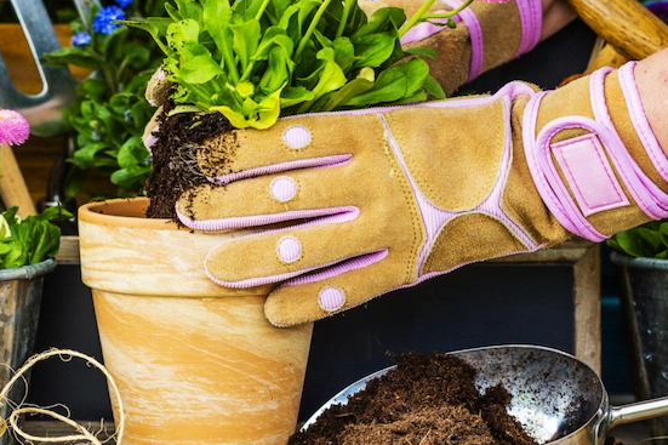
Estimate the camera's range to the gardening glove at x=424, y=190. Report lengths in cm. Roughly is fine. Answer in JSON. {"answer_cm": 69}
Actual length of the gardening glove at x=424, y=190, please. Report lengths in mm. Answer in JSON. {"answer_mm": 228}
